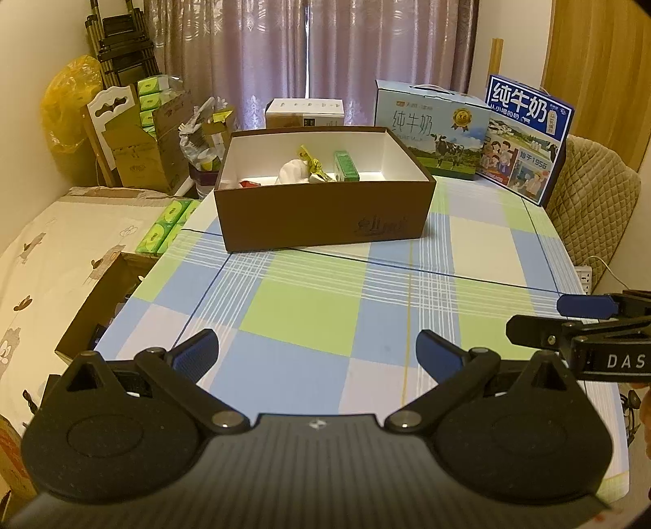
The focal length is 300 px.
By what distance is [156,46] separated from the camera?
54.76 inches

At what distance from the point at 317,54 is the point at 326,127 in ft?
3.475

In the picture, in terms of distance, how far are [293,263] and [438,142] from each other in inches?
18.00

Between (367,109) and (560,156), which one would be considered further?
(367,109)

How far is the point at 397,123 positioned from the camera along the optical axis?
62.2 cm

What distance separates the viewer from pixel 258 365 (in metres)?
0.343

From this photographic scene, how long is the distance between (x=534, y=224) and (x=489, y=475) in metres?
0.720

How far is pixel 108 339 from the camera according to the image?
34.6 centimetres

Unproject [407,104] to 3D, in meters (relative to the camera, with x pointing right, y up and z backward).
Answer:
(0.197, 0.339, -0.587)

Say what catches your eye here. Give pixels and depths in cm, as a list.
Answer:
- checked table (309, 309): 41.0 cm

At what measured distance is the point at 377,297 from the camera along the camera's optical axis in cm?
42.8

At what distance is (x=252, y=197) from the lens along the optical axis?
1.378 feet

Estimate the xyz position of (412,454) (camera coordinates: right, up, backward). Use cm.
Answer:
(1.8, -3.8, -4.8)

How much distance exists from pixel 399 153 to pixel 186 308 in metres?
0.479

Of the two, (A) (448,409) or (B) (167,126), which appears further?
(B) (167,126)

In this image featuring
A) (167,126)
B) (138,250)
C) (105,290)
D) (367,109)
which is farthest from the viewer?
(367,109)

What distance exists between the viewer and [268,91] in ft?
5.046

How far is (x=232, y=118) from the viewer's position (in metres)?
1.130
